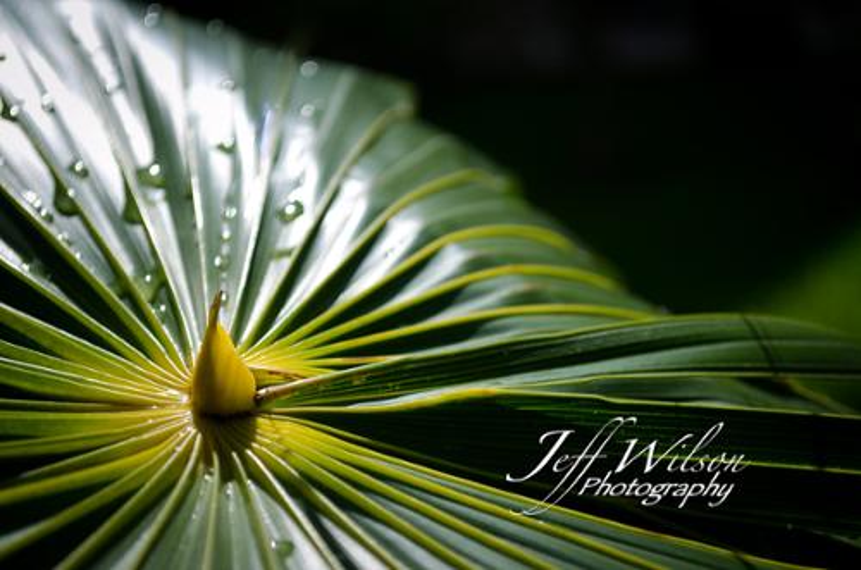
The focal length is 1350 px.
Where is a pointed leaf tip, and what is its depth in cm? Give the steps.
Pixel: (221, 372)
Edges: (216, 295), (226, 414)
Span in pixels = sqrt((226 - 216)^2 + (414 - 295)^2) = 119 px
Physical span ≈ 2.8 cm
Depth = focal length * physical span / span in pixels = 1350 * 2.8 / 119 = 31.8 cm
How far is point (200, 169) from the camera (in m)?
0.381
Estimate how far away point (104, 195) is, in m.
0.358
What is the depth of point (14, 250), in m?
0.335
